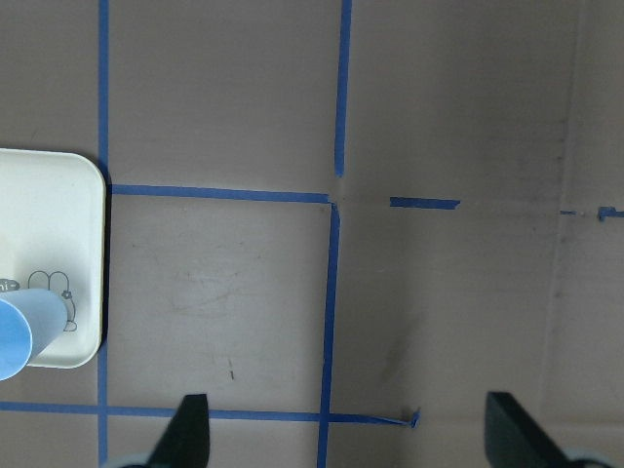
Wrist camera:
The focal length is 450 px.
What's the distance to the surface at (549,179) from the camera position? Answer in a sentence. Seen from the camera, the surface at (549,179) lies at a depth of 475 mm.
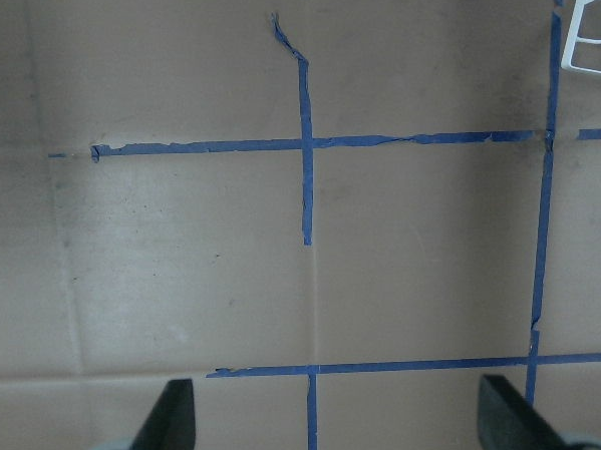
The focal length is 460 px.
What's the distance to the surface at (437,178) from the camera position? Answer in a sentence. Seen from the camera, the surface at (437,178) lies at a depth of 457 mm.
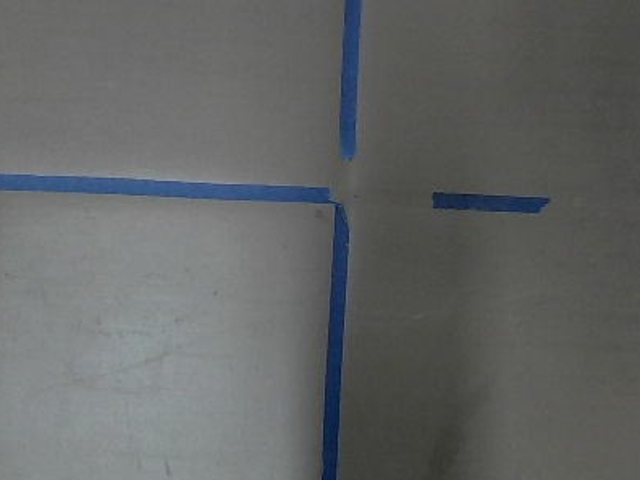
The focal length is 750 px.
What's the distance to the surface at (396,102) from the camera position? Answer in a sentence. Seen from the camera, the surface at (396,102) lies at a depth of 467 mm.
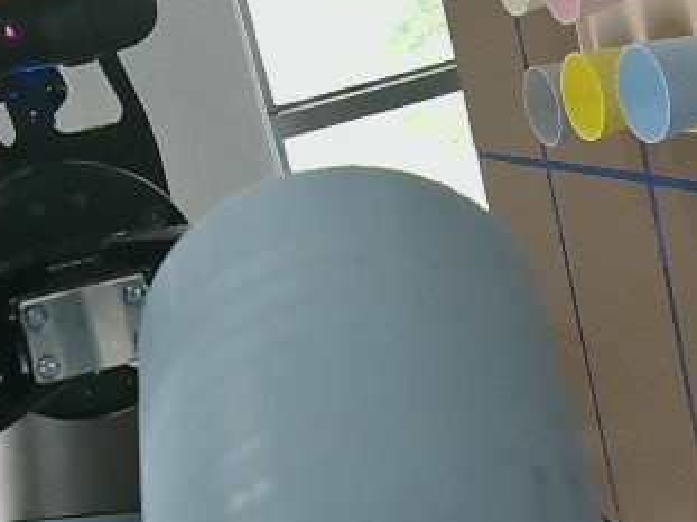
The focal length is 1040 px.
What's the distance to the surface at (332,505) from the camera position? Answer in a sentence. Seen from the camera, the surface at (332,505) lies at a depth of 108 mm.
